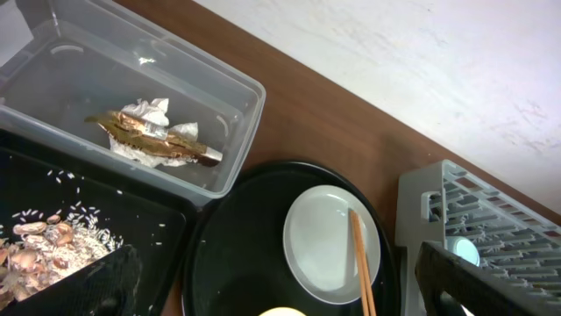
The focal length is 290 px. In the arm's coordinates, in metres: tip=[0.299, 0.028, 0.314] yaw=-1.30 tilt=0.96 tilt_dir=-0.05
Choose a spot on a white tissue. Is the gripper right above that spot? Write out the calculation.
White tissue: pixel (151, 112)
Spot straight below the gripper: (174, 282)
Offset right in the picture ≈ -0.069 m
Offset up in the picture ≈ 0.207 m
Picture right, in the arm's axes = (cos(yaw), sin(yaw)) = (cos(-1.30), sin(-1.30)) = (0.267, -0.964)
Picture up, in the arm's axes = (-sin(yaw), cos(yaw)) = (0.964, 0.267)
Move = offset right × picture right + offset up × picture up = -0.069 × (0.267, -0.964) + 0.207 × (0.964, 0.267) = (0.181, 0.122) m
Goal = tip + move = (0.299, 0.028) + (0.181, 0.122) = (0.480, 0.150) m
Distance to move = √(0.181² + 0.122²) = 0.218 m
Lined up (within 0.02 m)? 0.218 ≥ 0.02, so no
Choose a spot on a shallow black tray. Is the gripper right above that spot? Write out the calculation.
Shallow black tray: pixel (240, 282)
Spot straight below the gripper: (174, 282)
Offset right in the picture ≈ 0.090 m
Offset up in the picture ≈ 0.003 m
Picture right, in the arm's axes = (cos(yaw), sin(yaw)) = (cos(-1.30), sin(-1.30)) = (0.267, -0.964)
Picture up, in the arm's axes = (-sin(yaw), cos(yaw)) = (0.964, 0.267)
Move = offset right × picture right + offset up × picture up = 0.090 × (0.267, -0.964) + 0.003 × (0.964, 0.267) = (0.027, -0.086) m
Goal = tip + move = (0.299, 0.028) + (0.027, -0.086) = (0.326, -0.058) m
Distance to move = √(0.027² + (-0.086)²) = 0.090 m
Lined up (within 0.02 m)? 0.090 ≥ 0.02, so no
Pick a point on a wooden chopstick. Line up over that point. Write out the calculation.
Wooden chopstick: pixel (366, 298)
Spot straight below the gripper: (174, 282)
Offset right in the picture ≈ 0.291 m
Offset up in the picture ≈ -0.017 m
Picture right, in the arm's axes = (cos(yaw), sin(yaw)) = (cos(-1.30), sin(-1.30)) = (0.267, -0.964)
Picture up, in the arm's axes = (-sin(yaw), cos(yaw)) = (0.964, 0.267)
Move = offset right × picture right + offset up × picture up = 0.291 × (0.267, -0.964) + (-0.017) × (0.964, 0.267) = (0.061, -0.285) m
Goal = tip + move = (0.299, 0.028) + (0.061, -0.285) = (0.360, -0.257) m
Distance to move = √(0.061² + (-0.285)²) = 0.291 m
Lined up already (within 0.02 m)? 0.291 ≥ 0.02, so no
